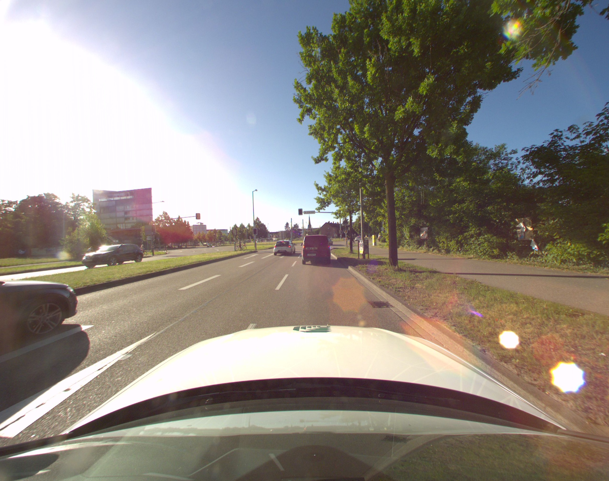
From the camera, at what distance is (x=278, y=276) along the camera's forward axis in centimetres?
941

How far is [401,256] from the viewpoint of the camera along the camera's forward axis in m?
14.8

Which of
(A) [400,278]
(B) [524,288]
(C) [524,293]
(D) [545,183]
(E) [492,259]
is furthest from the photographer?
(E) [492,259]

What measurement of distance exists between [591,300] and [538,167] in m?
6.33

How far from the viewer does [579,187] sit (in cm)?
671

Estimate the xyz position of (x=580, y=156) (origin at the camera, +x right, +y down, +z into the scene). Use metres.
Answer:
(7.81, -2.34, 6.55)

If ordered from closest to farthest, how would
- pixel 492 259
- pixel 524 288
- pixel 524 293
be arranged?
pixel 524 293 < pixel 524 288 < pixel 492 259

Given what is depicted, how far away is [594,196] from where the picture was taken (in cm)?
691

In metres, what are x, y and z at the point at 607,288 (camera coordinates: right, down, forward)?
(6.60, 1.07, 5.03)

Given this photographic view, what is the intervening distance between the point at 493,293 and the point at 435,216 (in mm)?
11016

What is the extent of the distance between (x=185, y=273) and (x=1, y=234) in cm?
7264

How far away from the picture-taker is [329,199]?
18.7 metres

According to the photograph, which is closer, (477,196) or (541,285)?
(541,285)

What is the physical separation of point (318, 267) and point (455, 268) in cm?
621

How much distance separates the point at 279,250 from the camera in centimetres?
2106

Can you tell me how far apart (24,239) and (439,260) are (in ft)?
262

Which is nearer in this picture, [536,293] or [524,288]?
[536,293]

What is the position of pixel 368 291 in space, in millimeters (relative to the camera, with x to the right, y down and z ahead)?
(1736, 1496, 6658)

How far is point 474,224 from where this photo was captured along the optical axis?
10788mm

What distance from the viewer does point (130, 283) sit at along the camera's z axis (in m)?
8.66

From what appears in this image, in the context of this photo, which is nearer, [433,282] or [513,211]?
[433,282]

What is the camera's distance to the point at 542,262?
8191 mm

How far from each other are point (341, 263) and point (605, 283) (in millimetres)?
10020
